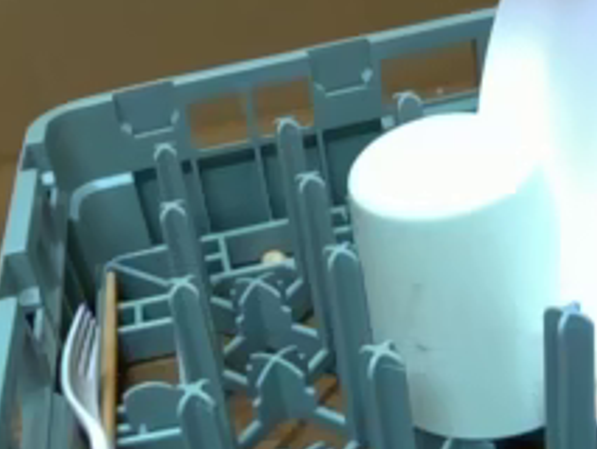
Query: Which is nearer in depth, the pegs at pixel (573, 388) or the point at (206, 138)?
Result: Weighing the pegs at pixel (573, 388) against the point at (206, 138) for camera distance, the nearer is the pegs at pixel (573, 388).
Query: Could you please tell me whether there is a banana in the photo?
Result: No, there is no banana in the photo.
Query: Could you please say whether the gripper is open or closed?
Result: I can't tell whether the gripper is open or closed, because its fingers can't be clearly made out in this view.
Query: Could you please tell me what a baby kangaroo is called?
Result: A baby kangaroo is called a joey.
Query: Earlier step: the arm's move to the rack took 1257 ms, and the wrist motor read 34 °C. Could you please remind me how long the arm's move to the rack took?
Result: The arm's move to the rack took 1257 ms.
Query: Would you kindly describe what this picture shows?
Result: The picture shows a grey dish rack with upright prongs, holding a white cup-like object and a fork beside a thin wooden-looking stick, with a bright white shape at the right edge.
